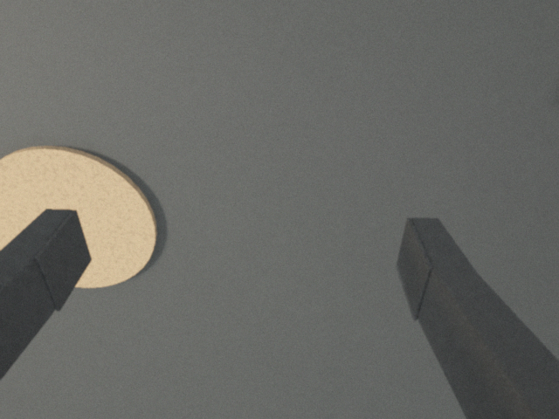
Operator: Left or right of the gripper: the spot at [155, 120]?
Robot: Left.
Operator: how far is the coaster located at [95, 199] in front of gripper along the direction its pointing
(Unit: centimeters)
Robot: 10.3 centimeters.
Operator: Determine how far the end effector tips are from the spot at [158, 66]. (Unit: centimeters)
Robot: 12.1 centimeters.
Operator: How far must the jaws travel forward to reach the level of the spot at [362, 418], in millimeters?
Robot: 116 millimeters.
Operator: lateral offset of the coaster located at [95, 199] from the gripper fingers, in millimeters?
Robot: Left 93 millimeters.
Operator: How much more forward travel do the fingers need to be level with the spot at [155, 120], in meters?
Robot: 0.109 meters.
